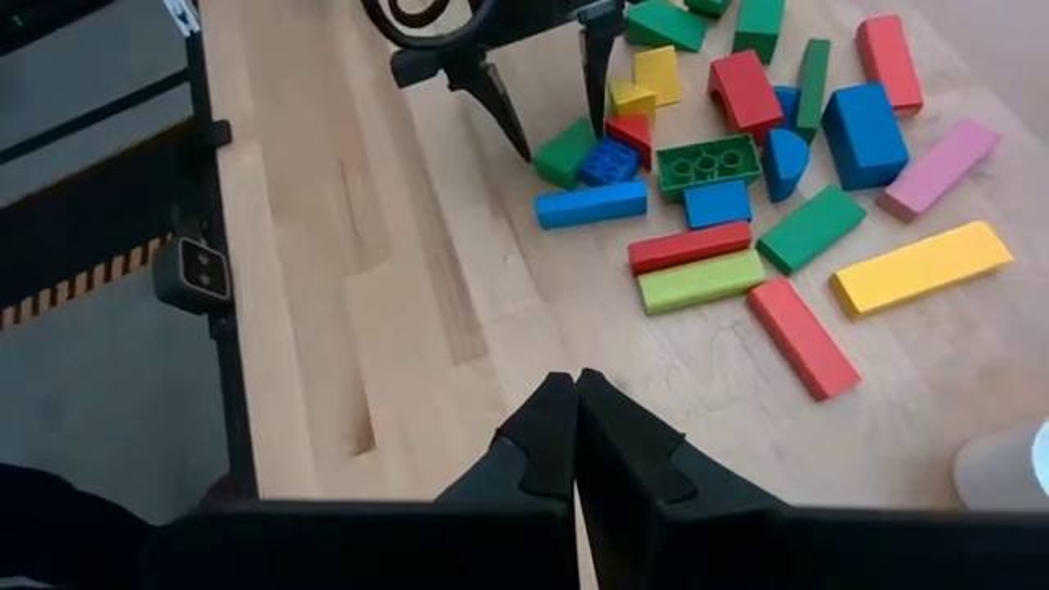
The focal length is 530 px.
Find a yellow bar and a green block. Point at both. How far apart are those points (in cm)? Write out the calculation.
Yellow bar: at (962, 253), depth ≈ 30.6 cm
Green block: at (828, 215), depth ≈ 33.1 cm
Gap across the image ≈ 7.0 cm
Depth gap = 33.1 − 30.6 = 2.5 cm
Distance = √(gap across the image² + depth gap²) = √(7.0² + 2.5²) = 7.4 cm
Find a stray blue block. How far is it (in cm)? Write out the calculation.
Position in the image: (861, 125)
Edge pixels: (848, 87), (880, 185)
Size in pixels = √((880 − 848)² + (185 − 87)²) = 103 px
True size ≈ 6.7 cm
Depth = focal length × true size / size in pixels = 530 × 6.7 / 103 = 34.5 cm
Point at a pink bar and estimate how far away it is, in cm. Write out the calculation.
Position in the image: (971, 140)
Edge pixels: (890, 213), (984, 126)
Size in pixels = √((984 − 890)² + (213 − 126)²) = 128 px
True size ≈ 8.0 cm
Depth = focal length × true size / size in pixels = 530 × 8.0 / 128 = 33.1 cm
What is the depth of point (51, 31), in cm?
62.5
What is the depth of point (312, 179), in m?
0.450
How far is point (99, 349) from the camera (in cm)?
159.0
